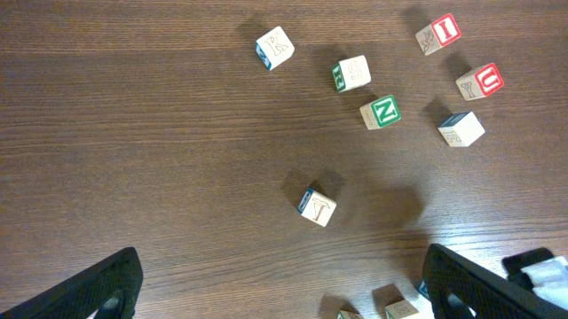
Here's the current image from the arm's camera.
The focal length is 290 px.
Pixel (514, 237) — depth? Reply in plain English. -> Around 15.1 inches.
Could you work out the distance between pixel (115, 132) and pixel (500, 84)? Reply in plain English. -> Roughly 17.7 inches.
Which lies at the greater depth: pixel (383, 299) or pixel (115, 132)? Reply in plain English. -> The more distant is pixel (383, 299).
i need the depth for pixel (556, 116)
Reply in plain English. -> 15.3 inches or so.
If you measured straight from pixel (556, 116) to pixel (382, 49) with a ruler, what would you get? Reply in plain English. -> Estimated: 10.4 inches.
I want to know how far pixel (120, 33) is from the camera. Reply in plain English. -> Around 12.3 inches.
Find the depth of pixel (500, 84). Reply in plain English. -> I'd estimate 13.4 inches.
